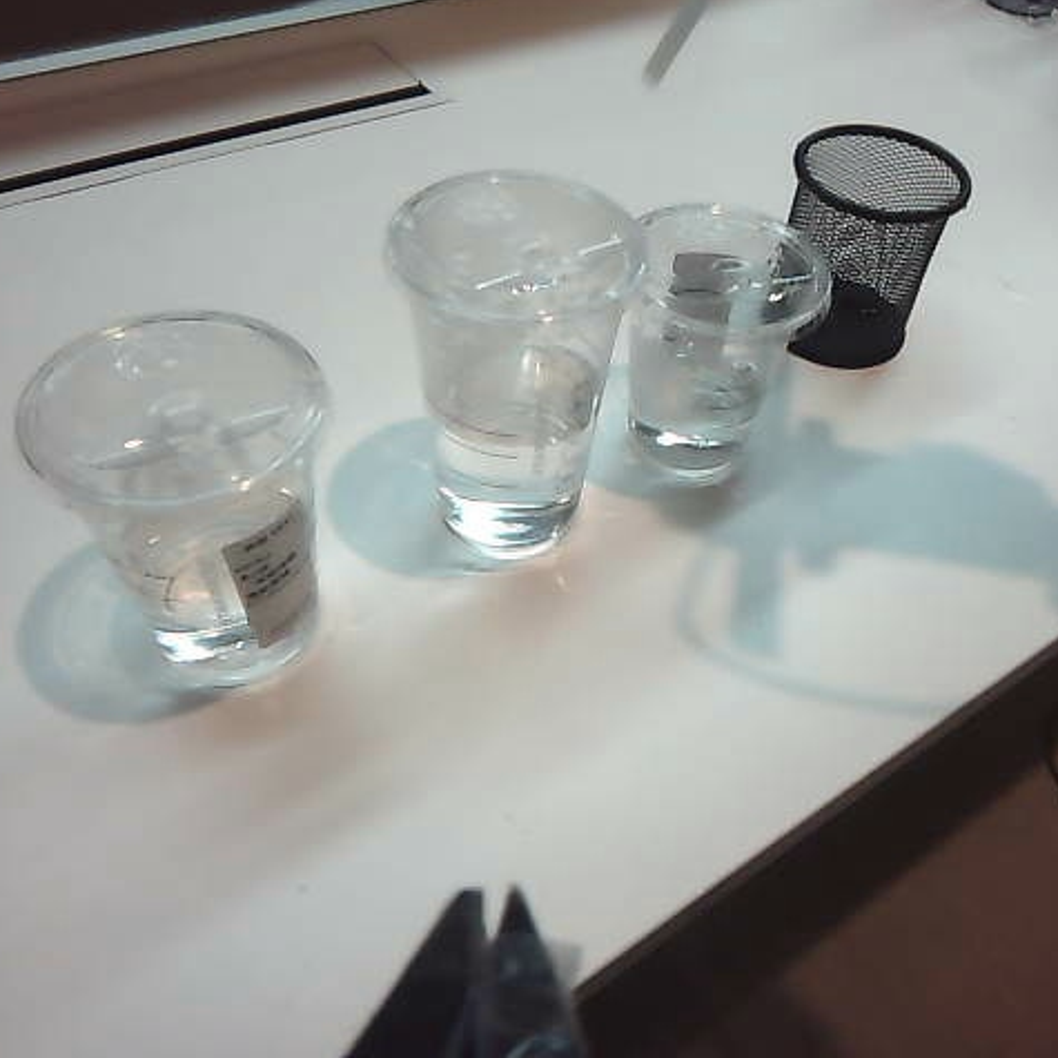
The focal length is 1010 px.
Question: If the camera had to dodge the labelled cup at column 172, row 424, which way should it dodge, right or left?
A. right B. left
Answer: A

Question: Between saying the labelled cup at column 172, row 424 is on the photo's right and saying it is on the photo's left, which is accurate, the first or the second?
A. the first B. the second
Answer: B

